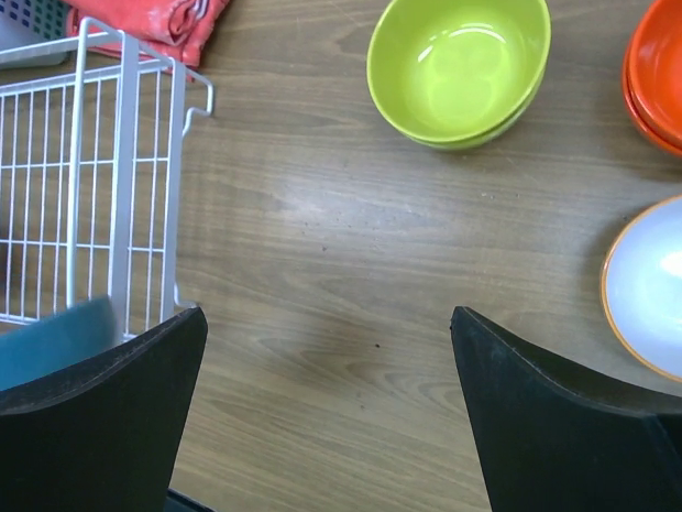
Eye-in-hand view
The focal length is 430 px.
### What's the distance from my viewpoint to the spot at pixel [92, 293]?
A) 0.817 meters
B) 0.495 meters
B

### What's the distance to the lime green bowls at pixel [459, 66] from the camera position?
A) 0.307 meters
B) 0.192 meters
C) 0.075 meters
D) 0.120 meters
A

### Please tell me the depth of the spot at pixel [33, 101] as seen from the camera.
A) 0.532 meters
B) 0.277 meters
A

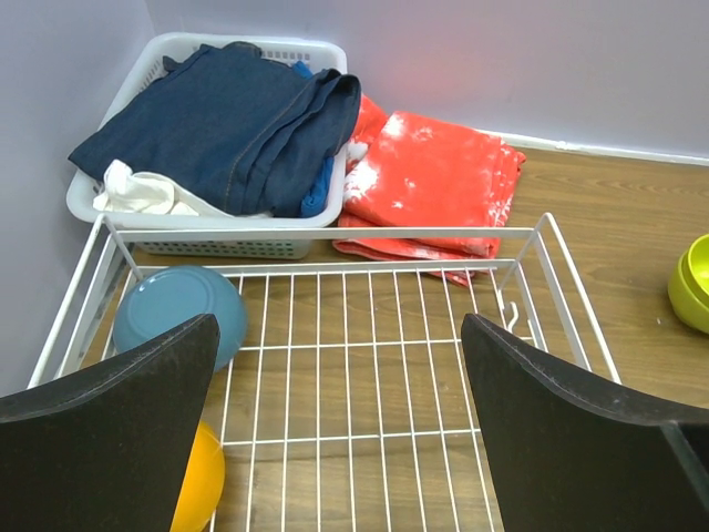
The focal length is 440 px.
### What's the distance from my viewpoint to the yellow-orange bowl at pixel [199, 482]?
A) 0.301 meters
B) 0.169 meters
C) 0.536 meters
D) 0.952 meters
A

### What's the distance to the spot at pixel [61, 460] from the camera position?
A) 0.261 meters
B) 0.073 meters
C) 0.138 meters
B

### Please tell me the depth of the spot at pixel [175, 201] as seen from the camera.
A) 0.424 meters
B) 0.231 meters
A

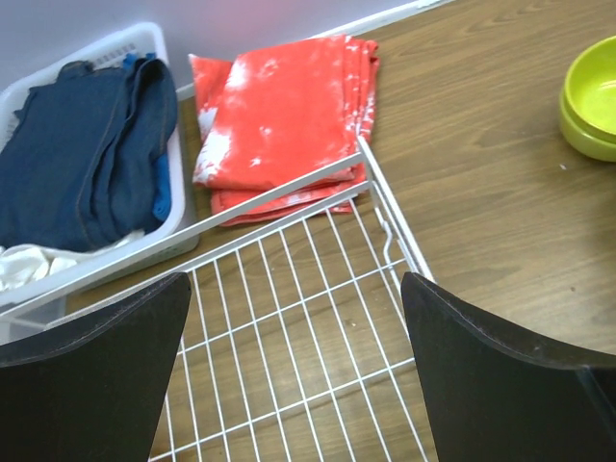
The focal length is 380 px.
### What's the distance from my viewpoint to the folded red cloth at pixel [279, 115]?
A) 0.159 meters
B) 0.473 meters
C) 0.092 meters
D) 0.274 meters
B

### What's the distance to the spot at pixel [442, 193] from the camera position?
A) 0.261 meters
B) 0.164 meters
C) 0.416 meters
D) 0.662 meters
C

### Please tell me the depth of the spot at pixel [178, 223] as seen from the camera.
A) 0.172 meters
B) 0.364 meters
B

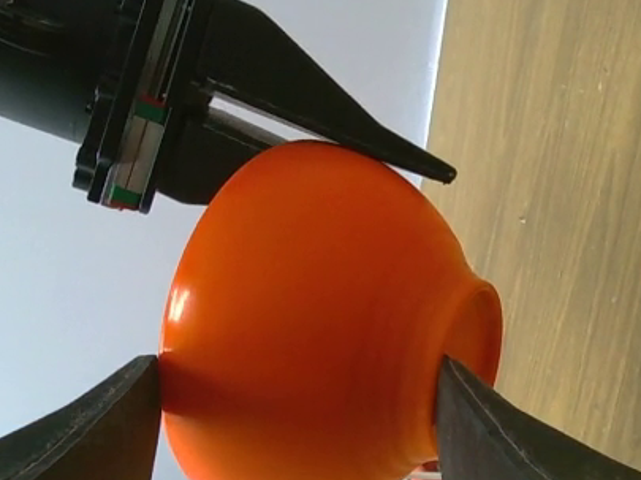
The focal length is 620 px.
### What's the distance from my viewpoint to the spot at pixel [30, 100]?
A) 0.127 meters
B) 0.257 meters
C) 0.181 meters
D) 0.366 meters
C

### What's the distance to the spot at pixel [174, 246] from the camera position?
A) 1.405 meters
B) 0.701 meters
B

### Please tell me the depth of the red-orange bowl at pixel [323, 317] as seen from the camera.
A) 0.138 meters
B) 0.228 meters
A

